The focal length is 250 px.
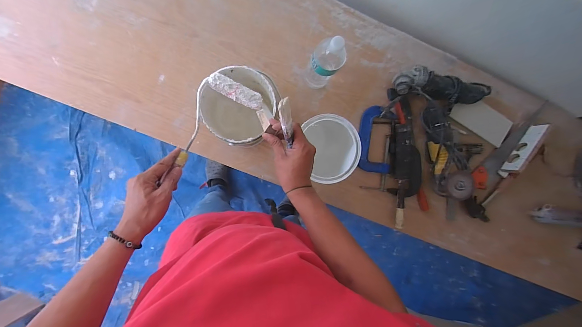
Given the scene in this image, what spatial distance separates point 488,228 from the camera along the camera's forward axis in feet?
2.92

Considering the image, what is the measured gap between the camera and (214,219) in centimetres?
55.3

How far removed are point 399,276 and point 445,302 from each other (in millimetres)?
437

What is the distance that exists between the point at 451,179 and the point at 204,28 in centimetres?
87.3

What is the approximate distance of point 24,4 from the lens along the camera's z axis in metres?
0.71

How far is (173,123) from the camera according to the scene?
758 mm

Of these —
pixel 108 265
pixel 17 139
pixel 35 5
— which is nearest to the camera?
pixel 108 265

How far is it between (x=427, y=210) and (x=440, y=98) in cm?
36.8

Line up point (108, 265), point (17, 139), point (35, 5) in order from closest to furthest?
point (108, 265), point (35, 5), point (17, 139)

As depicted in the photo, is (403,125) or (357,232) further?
(357,232)

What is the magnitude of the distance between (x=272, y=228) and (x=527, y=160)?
86.5cm

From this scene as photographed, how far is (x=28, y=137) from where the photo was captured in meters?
1.28

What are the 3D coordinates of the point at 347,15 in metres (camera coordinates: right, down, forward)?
(0.177, -0.461, 0.785)

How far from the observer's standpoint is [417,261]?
153.1cm

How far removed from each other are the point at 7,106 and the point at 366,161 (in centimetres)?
175.6

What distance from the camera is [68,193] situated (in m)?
1.31

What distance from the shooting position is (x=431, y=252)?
1531 millimetres

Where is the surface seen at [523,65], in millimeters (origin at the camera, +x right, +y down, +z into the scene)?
(824, -349, 894)

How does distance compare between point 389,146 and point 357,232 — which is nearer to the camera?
point 389,146

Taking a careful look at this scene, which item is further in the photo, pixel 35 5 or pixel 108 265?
pixel 35 5

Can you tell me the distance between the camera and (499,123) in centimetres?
84.0

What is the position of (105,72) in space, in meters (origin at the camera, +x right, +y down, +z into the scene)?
(-0.538, -0.264, 0.734)

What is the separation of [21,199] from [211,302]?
1658 mm
